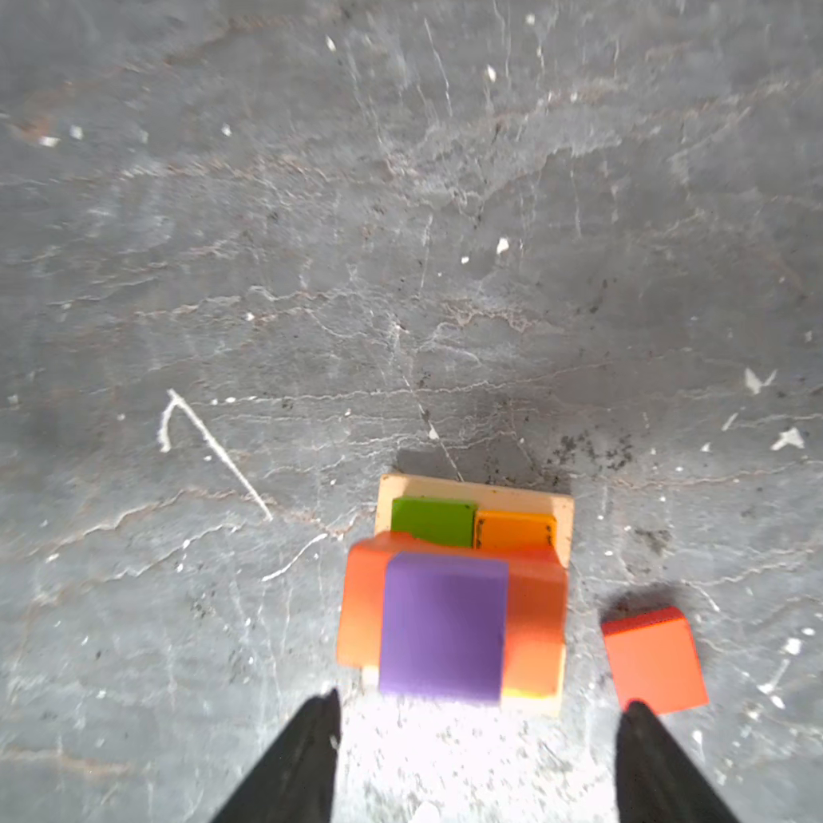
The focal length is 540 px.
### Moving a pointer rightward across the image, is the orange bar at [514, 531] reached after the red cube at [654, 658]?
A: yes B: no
B: no

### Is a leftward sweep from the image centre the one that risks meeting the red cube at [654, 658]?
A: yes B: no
B: no

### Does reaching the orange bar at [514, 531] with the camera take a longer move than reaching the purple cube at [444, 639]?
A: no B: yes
B: yes

